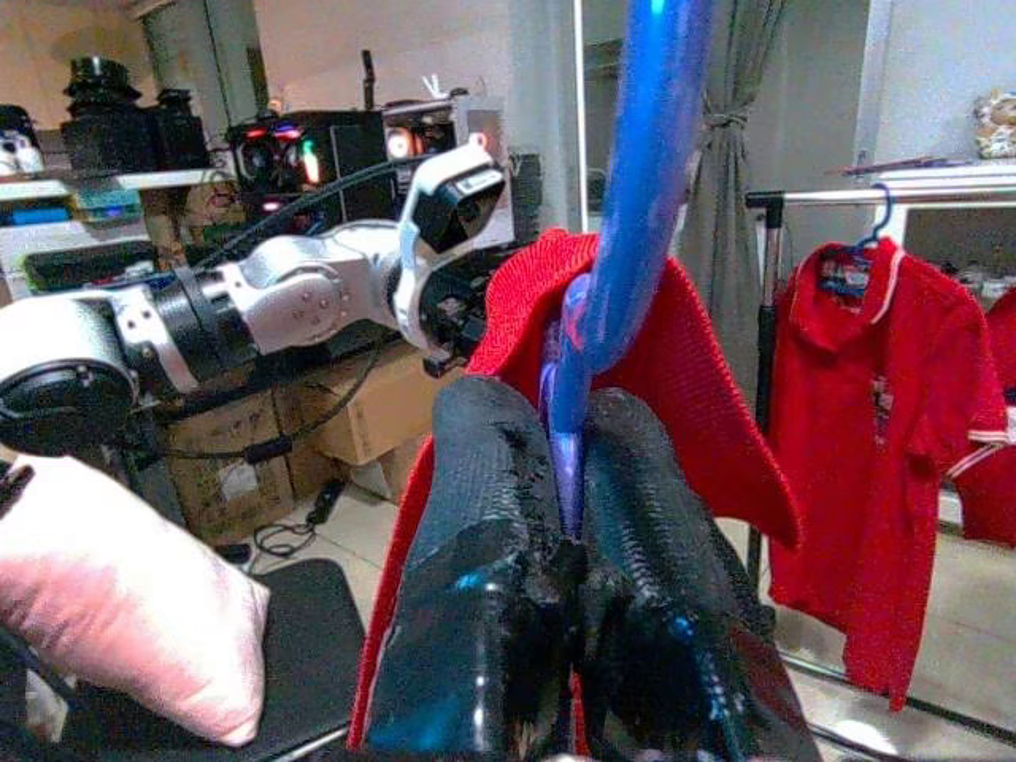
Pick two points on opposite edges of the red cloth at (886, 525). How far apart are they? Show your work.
Physical size ≈ 62.1 cm
Opposite edges: (885, 692), (890, 240)
Apparent size = √((890 - 885)² + (692 - 240)²) = 452 px
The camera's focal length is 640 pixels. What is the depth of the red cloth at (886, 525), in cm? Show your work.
Distance from the camera = focal length · physical size / apparent size = 640 · 62.1 / 452 = 87.9 cm
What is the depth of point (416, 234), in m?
0.347
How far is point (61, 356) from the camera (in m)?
0.319
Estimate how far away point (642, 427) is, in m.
0.081
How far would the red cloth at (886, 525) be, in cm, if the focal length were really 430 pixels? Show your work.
Distance from the camera = focal length · physical size / apparent size = 430 · 62.1 / 452 = 59.1 cm
